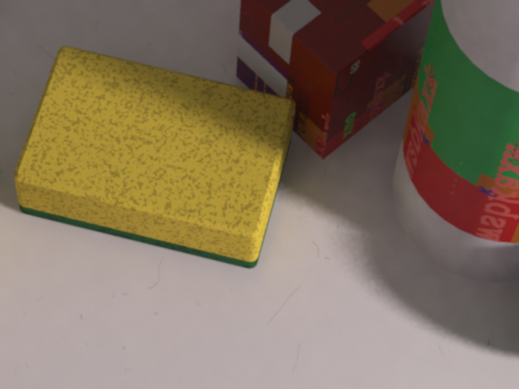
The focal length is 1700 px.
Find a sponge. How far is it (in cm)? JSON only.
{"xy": [155, 156], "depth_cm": 72.6}
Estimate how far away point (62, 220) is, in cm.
74.4
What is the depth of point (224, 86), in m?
0.744
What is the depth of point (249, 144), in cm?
73.1
